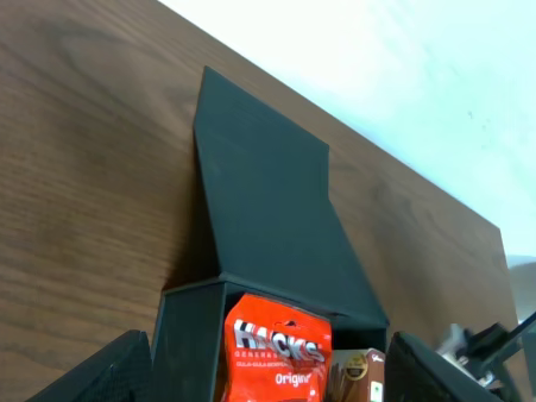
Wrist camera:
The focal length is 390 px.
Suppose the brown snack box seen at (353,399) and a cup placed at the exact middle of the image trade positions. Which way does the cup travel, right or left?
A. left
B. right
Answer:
B.
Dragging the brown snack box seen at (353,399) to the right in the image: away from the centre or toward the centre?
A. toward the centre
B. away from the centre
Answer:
B.
